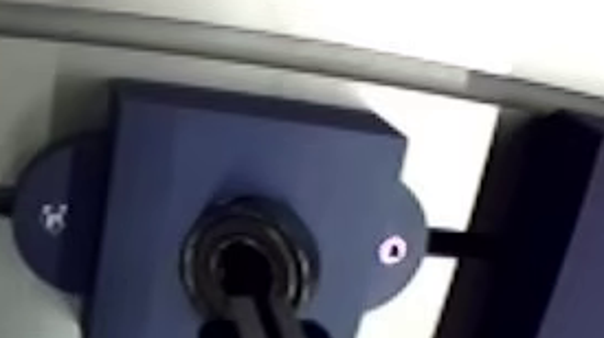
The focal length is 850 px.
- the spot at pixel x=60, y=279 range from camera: 22 cm
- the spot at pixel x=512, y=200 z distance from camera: 26 cm
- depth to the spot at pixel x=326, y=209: 22 cm
